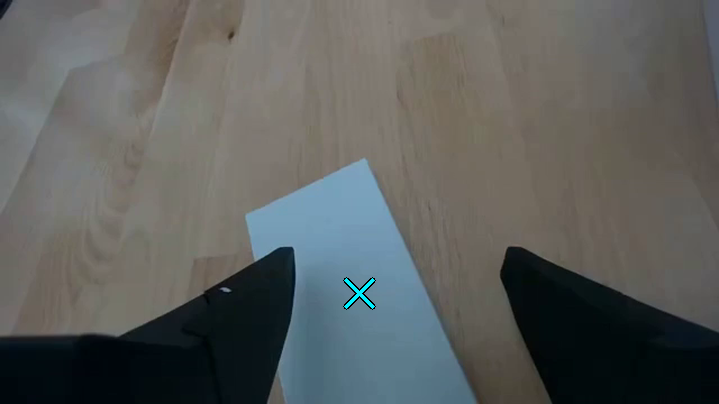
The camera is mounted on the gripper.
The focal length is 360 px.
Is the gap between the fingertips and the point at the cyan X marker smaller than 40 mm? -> yes
